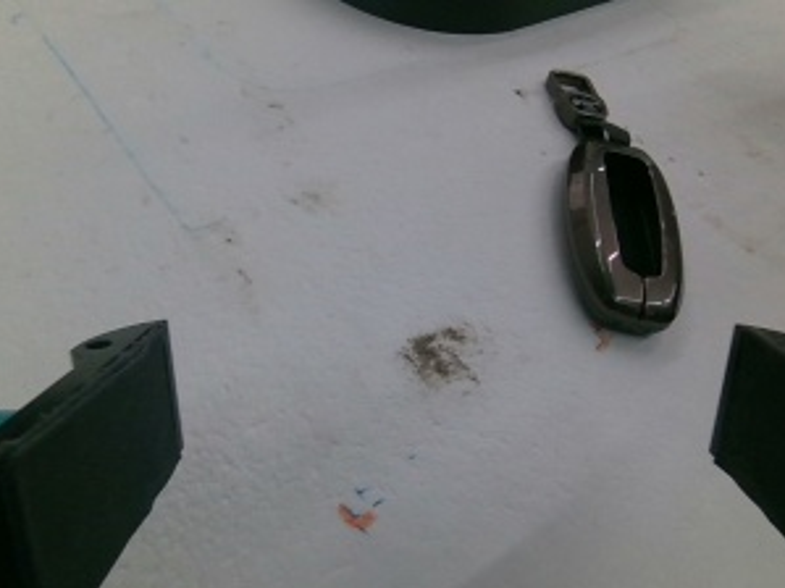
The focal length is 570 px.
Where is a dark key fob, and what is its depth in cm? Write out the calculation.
Location: (623, 221)
Edge pixels: (567, 207), (668, 193)
Span in pixels = sqrt((668 - 567)**2 + (207 - 193)**2) = 102 px
Actual span ~ 3.8 cm
Depth = focal length * actual span / span in pixels = 570 * 3.8 / 102 = 21.2 cm
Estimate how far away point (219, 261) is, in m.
0.178
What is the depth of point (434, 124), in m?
0.240
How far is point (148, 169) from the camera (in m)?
0.197
